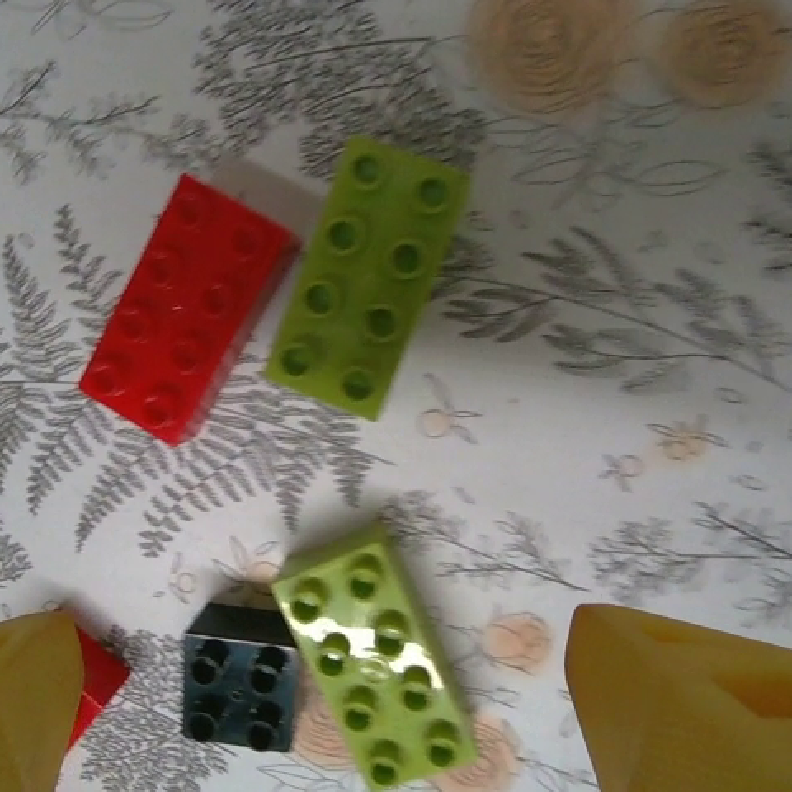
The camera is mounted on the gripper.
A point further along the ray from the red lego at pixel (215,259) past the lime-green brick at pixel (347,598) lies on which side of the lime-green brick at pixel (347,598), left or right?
right
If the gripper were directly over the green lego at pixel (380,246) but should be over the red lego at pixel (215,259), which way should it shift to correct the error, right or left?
left
